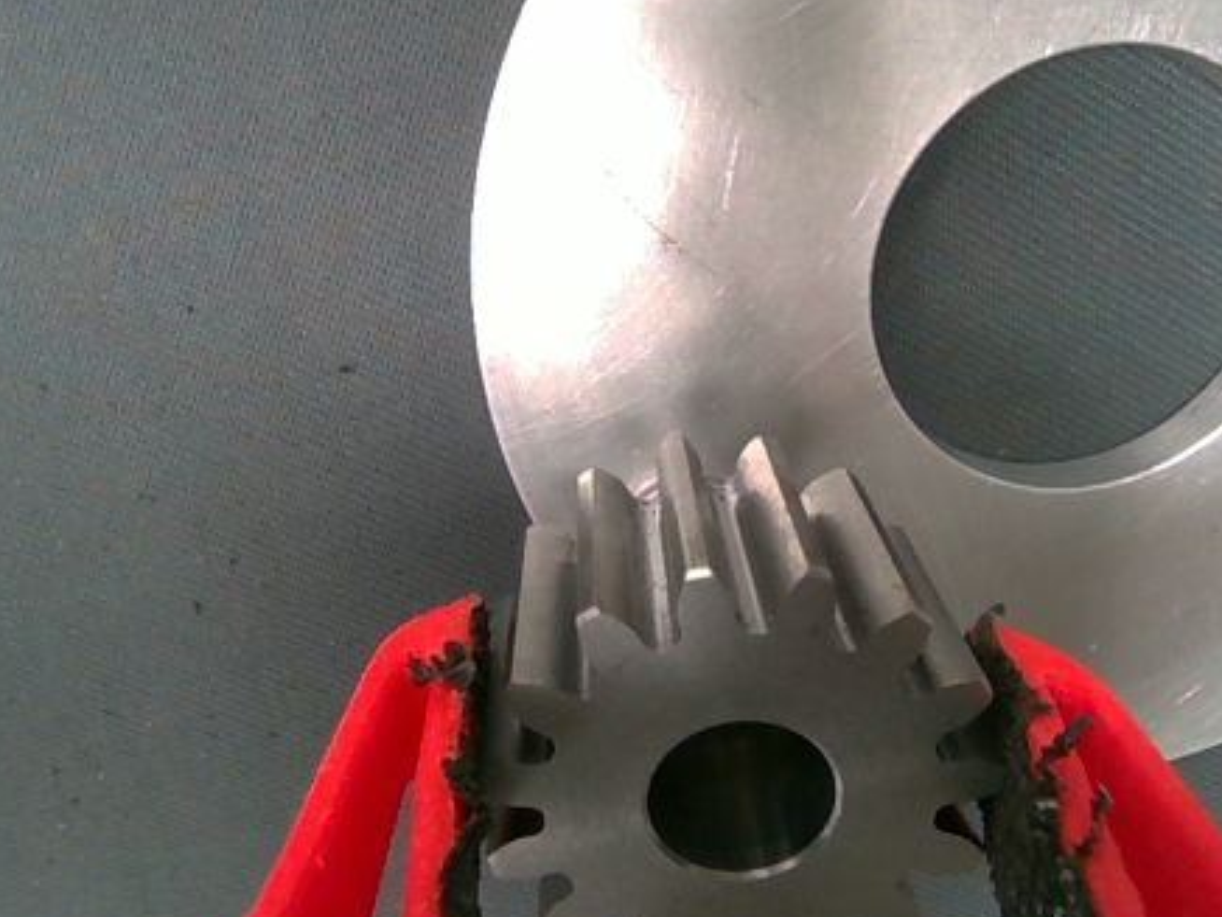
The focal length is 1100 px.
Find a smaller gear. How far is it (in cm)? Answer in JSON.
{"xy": [727, 755], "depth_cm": 9.2}
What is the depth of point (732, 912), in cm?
8.9
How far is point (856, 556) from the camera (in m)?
0.09
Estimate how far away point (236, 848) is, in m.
0.15
